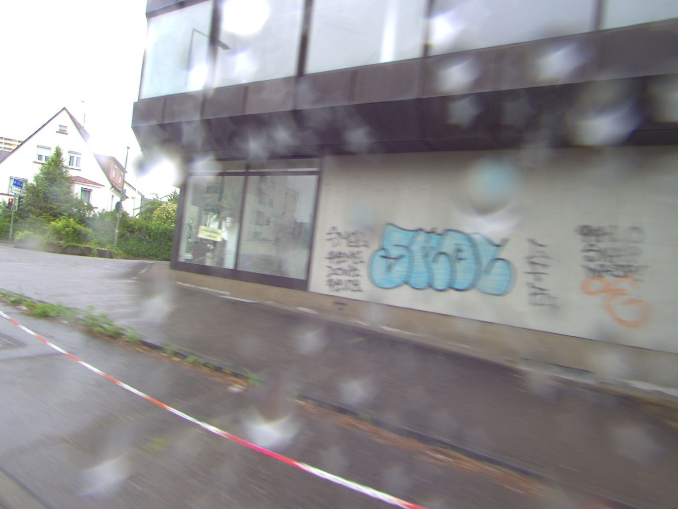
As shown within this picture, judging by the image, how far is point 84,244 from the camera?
21086mm

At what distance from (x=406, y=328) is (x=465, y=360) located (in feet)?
5.19

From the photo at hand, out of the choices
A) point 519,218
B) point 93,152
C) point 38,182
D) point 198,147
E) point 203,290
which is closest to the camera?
point 519,218

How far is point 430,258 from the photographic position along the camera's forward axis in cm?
799

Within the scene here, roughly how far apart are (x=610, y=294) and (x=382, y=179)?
4409mm

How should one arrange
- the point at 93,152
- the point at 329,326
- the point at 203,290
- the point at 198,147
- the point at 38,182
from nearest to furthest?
1. the point at 329,326
2. the point at 198,147
3. the point at 203,290
4. the point at 38,182
5. the point at 93,152

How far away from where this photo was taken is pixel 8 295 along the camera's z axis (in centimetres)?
719

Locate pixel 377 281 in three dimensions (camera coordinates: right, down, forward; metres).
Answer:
(0.77, 0.52, 8.45)

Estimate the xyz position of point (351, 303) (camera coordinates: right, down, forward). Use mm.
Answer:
(249, 994, 8709)

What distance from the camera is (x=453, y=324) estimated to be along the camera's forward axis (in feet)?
25.3

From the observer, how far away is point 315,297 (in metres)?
9.11

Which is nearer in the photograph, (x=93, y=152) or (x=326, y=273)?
(x=326, y=273)

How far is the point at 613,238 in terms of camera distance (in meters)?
6.67

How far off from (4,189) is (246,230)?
1323 inches

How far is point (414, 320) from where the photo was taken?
805 centimetres

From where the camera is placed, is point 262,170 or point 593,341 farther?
point 262,170

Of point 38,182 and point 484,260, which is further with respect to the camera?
point 38,182

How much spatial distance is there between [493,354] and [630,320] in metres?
2.06

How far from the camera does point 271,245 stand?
11295 mm

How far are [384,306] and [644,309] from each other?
4.16 m

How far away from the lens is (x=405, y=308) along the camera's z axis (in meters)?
8.15

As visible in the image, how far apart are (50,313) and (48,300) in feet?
1.18

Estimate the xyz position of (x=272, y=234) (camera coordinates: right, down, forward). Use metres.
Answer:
(-1.80, -0.51, 11.29)
